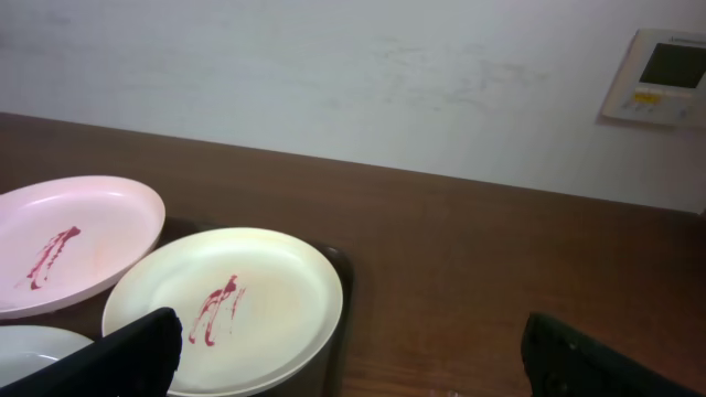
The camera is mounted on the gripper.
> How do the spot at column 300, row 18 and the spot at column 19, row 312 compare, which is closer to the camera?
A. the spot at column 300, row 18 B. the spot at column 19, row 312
B. the spot at column 19, row 312
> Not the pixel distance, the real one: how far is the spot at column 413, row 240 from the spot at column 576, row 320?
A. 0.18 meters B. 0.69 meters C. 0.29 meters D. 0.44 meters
A. 0.18 meters
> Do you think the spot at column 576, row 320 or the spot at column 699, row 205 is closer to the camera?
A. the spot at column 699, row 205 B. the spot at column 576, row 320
B. the spot at column 576, row 320
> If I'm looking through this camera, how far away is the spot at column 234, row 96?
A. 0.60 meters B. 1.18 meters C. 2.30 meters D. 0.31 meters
A. 0.60 meters
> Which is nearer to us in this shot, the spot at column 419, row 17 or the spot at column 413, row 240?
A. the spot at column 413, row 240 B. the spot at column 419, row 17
A. the spot at column 413, row 240
